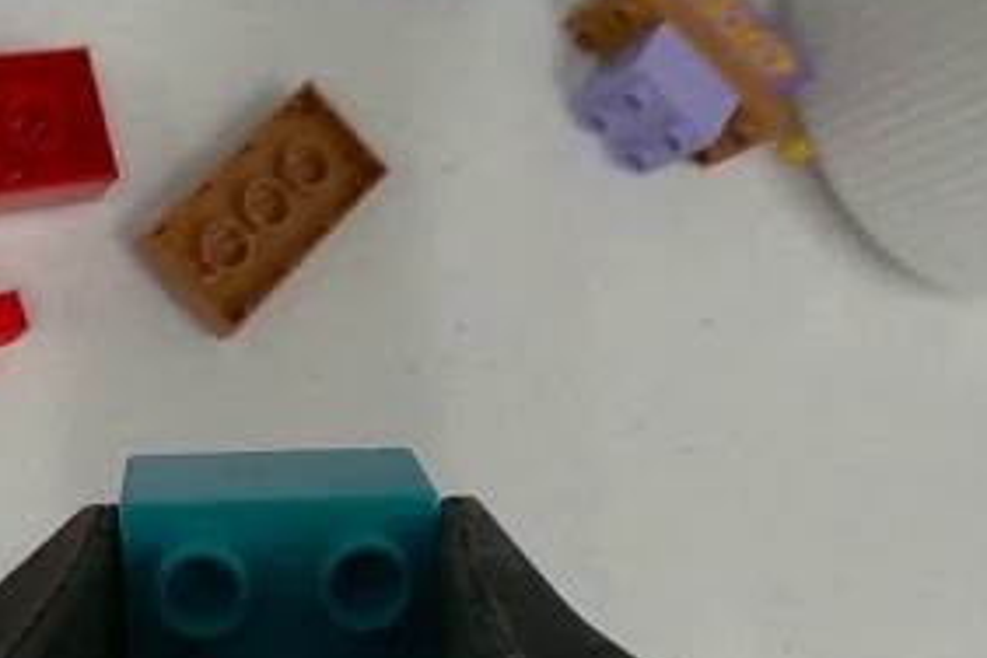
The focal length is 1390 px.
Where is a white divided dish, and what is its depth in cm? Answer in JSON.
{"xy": [960, 169], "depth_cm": 38.4}
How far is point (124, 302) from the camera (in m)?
0.330
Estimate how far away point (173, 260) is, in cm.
32.6
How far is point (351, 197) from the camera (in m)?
0.351
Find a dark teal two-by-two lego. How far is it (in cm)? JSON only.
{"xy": [281, 617], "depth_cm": 13.3}
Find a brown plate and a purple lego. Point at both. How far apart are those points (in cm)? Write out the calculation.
Brown plate: pixel (260, 204), depth ≈ 34.4 cm
Purple lego: pixel (659, 96), depth ≈ 37.7 cm
Difference in the image plane ≈ 11.2 cm
Depth difference = 37.7 − 34.4 = 3.3 cm
Distance = √(difference in the image plane² + depth difference²) = √(11.2² + 3.3²) = 11.7 cm
